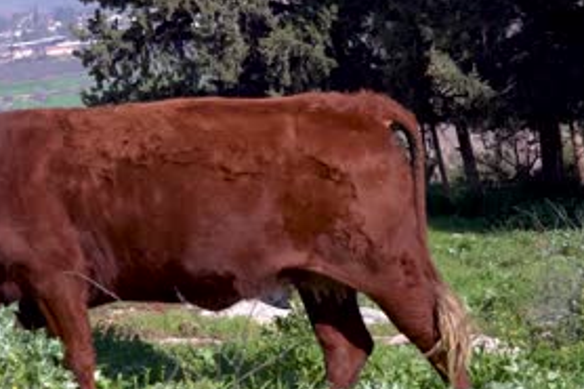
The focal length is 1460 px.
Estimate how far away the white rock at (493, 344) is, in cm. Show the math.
Edge pixels: (472, 342), (519, 349)
True size ≈ 36.2 cm
Apparent size = √((519 - 472)² + (349 - 342)²) = 48 px
Depth = focal length × true size / apparent size = 1460 × 36.2 / 48 = 1101.1 cm
